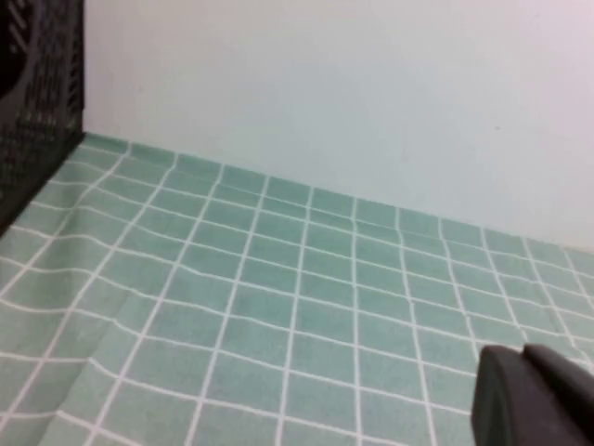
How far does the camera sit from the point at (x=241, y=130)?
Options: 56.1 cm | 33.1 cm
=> 56.1 cm
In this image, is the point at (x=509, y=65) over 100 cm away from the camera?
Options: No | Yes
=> No
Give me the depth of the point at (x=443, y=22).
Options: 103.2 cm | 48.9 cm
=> 48.9 cm
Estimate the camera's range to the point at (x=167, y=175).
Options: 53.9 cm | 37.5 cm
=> 53.9 cm
